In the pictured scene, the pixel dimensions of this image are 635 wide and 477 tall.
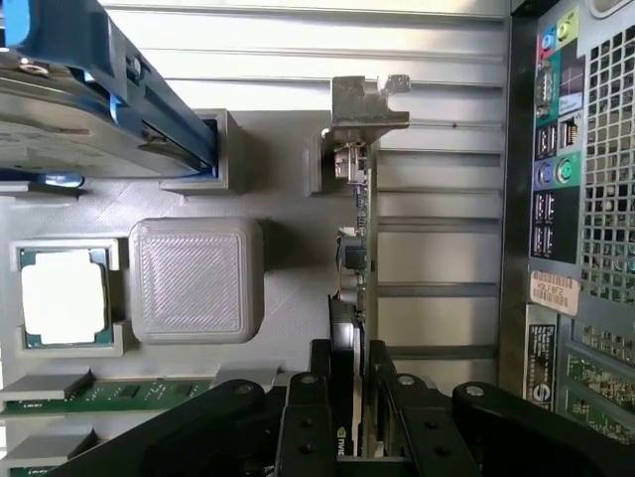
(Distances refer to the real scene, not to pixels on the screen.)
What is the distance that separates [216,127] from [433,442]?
15.5cm

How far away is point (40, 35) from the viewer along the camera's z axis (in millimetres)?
61

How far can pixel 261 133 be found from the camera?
223mm

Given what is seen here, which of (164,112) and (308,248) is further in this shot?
(308,248)

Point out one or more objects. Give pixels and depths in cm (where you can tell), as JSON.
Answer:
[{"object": "grey holder", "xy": [240, 298]}, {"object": "gpu", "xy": [354, 233]}, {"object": "chip", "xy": [63, 298], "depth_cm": 20.5}]

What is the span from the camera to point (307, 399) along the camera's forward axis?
0.313 ft

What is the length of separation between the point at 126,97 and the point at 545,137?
0.670ft

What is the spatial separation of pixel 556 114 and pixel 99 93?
0.21 meters

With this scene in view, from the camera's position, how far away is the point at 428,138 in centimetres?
23.3

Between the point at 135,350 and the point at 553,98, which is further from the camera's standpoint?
the point at 135,350

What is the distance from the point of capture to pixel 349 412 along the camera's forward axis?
0.14 meters

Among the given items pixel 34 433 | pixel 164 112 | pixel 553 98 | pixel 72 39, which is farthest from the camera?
pixel 34 433

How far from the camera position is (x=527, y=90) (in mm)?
214

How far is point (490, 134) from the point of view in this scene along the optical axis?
0.767 feet

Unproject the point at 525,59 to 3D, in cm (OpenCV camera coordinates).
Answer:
(11.5, -10.1, 21.3)

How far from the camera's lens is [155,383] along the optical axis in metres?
0.22

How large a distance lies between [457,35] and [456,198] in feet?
0.32

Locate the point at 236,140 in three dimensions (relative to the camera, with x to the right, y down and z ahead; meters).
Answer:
(-0.040, -0.051, 0.196)
